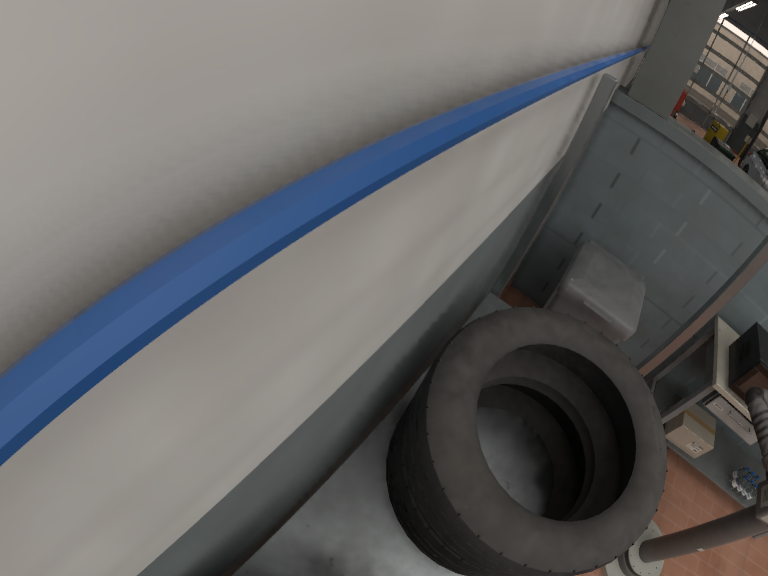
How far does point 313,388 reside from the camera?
0.448 meters

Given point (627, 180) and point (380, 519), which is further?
point (627, 180)

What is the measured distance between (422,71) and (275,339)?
0.220 metres

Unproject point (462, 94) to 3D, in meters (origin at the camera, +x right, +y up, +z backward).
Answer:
(0.066, 0.162, -0.300)

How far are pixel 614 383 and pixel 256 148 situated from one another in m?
0.942

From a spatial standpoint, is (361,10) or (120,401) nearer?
(361,10)

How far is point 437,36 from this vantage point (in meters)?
0.217

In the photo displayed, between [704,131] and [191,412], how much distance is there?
1614.5cm

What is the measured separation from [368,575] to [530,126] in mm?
1035

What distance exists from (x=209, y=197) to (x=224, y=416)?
20.7 cm

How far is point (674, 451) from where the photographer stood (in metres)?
2.053

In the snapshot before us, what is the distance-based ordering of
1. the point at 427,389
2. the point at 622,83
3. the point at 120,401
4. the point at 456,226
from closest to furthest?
the point at 120,401 → the point at 456,226 → the point at 427,389 → the point at 622,83

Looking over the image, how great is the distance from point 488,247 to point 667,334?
222.8 cm

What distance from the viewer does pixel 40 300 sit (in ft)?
0.354

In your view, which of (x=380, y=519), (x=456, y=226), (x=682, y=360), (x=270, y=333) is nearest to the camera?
(x=270, y=333)

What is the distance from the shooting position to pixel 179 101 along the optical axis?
0.117 m

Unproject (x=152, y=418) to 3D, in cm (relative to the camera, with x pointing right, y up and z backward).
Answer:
(-14.6, -8.2, -21.0)

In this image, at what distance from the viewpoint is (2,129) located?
0.220 feet

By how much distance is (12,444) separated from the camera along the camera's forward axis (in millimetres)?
79

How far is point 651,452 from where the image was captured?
691 mm

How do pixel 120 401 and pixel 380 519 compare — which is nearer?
pixel 120 401

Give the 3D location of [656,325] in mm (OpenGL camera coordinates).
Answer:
(1894, -261, -2286)

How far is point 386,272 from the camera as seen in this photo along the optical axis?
41.5cm
